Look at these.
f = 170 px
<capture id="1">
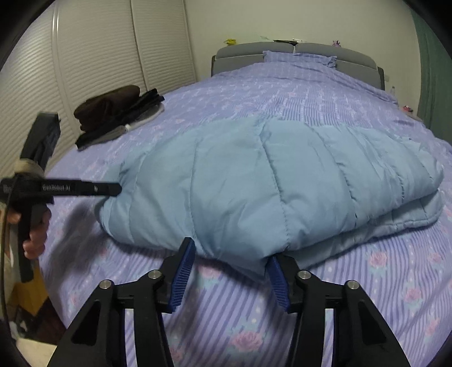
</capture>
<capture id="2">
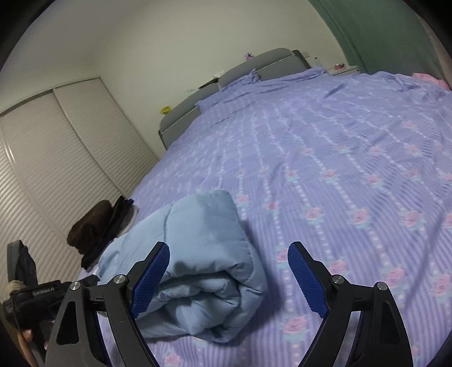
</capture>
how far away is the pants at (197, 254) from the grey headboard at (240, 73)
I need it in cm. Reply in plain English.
The grey headboard at (240, 73) and the pants at (197, 254) sit about 186.9 cm from each other.
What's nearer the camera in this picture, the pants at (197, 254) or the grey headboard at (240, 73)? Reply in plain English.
Between the grey headboard at (240, 73) and the pants at (197, 254), the nearer to the camera turns out to be the pants.
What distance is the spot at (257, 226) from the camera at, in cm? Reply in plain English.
From the lens, the spot at (257, 226) is about 23.9 cm away.
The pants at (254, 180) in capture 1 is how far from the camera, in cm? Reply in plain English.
Measured from the camera, the pants at (254, 180) in capture 1 is 12.2 cm away.
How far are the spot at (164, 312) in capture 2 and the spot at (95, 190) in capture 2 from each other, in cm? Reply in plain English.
From the spot at (164, 312) in capture 2 to the spot at (95, 190) in capture 2 it is 182.1 cm.
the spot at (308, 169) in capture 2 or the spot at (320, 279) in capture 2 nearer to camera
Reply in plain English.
When the spot at (308, 169) in capture 2 and the spot at (320, 279) in capture 2 are compared by distance to the camera, the closer is the spot at (320, 279) in capture 2.
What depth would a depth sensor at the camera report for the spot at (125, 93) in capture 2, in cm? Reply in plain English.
The spot at (125, 93) in capture 2 sits 187.8 cm from the camera.
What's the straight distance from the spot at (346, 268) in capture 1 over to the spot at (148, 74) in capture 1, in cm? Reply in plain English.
The straight-line distance between the spot at (346, 268) in capture 1 and the spot at (148, 74) in capture 1 is 205.6 cm.
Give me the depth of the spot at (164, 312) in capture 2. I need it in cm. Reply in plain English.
The distance between the lens and the spot at (164, 312) in capture 2 is 13.2 cm.
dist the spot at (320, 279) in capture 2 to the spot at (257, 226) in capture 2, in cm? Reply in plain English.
The direct distance between the spot at (320, 279) in capture 2 and the spot at (257, 226) in capture 2 works out to 17.3 cm.
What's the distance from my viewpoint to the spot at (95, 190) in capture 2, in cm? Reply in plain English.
The z-distance from the camera to the spot at (95, 190) in capture 2 is 140.4 cm.
